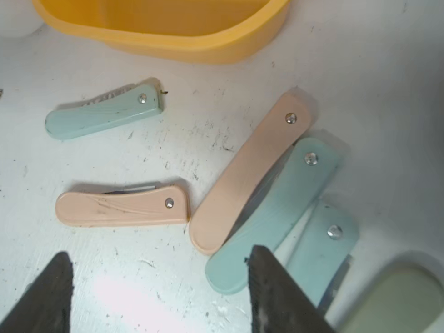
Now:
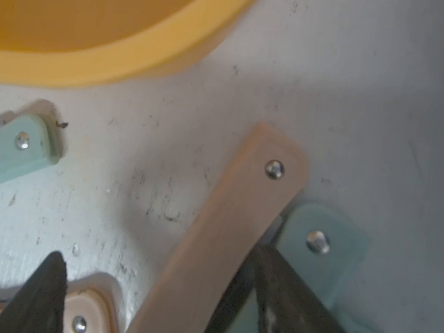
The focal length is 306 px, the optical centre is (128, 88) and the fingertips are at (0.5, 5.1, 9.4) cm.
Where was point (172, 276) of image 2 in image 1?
[225, 179]
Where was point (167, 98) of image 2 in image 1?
[230, 79]
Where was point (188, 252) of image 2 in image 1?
[235, 165]
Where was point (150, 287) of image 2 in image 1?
[211, 187]
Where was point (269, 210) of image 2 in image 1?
[286, 141]
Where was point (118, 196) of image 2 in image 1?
[196, 135]
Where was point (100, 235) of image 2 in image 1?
[183, 157]
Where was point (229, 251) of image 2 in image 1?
[260, 165]
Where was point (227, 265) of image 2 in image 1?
[258, 173]
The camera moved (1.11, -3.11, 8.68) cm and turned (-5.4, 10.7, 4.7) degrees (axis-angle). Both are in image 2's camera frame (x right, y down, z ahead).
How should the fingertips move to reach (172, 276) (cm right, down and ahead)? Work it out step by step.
Match in image 1: (225, 179)
Lens distortion: small
Without the rotation = (225, 179) rotated by (5.4, -10.7, -4.7) degrees = (169, 140)
Shift in y = 140 - 276 = -136 px
Pixels from centre = 140 - 88 = 52 px
Depth = (focal length × move down - pixels from centre × move ahead) / shift = (306 × (-3.11) - 52 × 8.68) / (-136) = (-951.66 - 451.36) / (-136) = -1403.02 / (-136) = 10.3 cm
Right of the camera ≈ 1.5 cm
Down from the camera ≈ 5.9 cm
From the fingertips = (right, down, depth) - fingertips = (1.5, 5.9, 10.3) - (0.5, 5.1, 9.4) = (1.0, 0.8, 0.9) cm
If I closed now, would that point be between the fingertips? maybe
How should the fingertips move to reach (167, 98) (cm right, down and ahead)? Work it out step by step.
Match in image 1: (230, 79)
Lens distortion: small
Without the rotation = (230, 79) rotated by (5.4, -10.7, -4.7) degrees = (168, 45)
Shift in y = 45 - 98 = -53 px
Pixels from centre = 45 - 88 = -43 px
Depth = (focal length × move down - pixels from centre × move ahead) / shift = (306 × (-3.11) - (-43) × 8.68) / (-53) = (-951.66 - (-373.24)) / (-53) = -578.42 / (-53) = 10.9 cm
Right of the camera = (x - centre x) × depth / focal length = (167 - 128) × 10.9 / 306 = 1.4 cm
Down from the camera = (y - centre y) × depth / focal length = (98 - 88) × 10.9 / 306 = 0.4 cm
From the fingertips = (right, down, depth) - fingertips = (1.4, 0.4, 10.9) - (0.5, 5.1, 9.4) = (0.9, -4.7, 1.5) cm
If I closed now, would that point be between the fingertips? no
